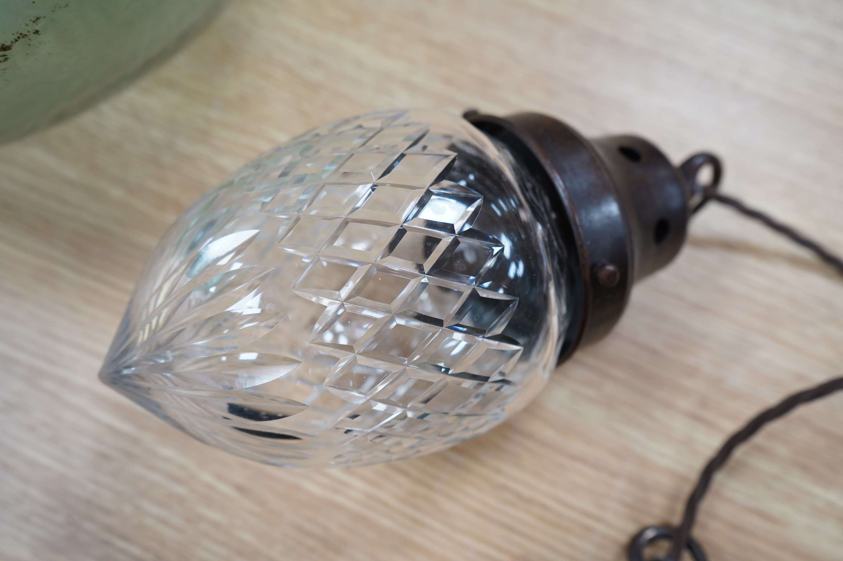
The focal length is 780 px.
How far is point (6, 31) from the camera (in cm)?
20.9
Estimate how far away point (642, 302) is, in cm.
31.6
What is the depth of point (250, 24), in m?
0.33
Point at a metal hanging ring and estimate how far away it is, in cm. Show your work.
Location: (695, 183)
Endpoints: (692, 213), (706, 152)
Span in pixels = sqrt((706 - 692)^2 + (213 - 152)^2) = 63 px
Real span: about 2.5 cm
Depth = focal length * real span / span in pixels = 780 * 2.5 / 63 = 31.0 cm
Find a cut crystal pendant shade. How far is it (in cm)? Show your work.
Location: (390, 284)
Endpoints: (104, 380), (685, 186)
Span in pixels = sqrt((685 - 104)^2 + (380 - 186)^2) = 613 px
Real span: about 18.5 cm
Depth = focal length * real span / span in pixels = 780 * 18.5 / 613 = 23.5 cm
